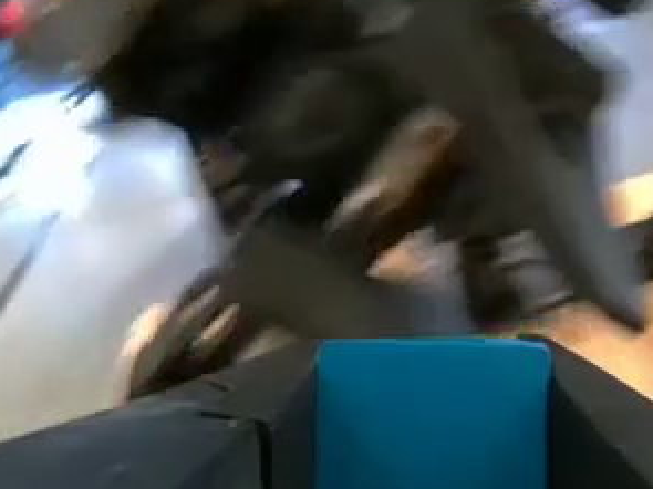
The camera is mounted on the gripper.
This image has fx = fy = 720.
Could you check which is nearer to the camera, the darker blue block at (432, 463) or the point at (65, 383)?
The darker blue block at (432, 463) sits closer.

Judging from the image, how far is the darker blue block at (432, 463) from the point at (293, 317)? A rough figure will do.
My estimate is 97 mm.

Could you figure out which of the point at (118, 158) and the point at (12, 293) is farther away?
The point at (118, 158) sits farther back.

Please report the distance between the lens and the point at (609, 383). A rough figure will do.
It's 86 mm away.

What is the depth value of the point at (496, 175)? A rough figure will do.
Estimated at 148 mm.

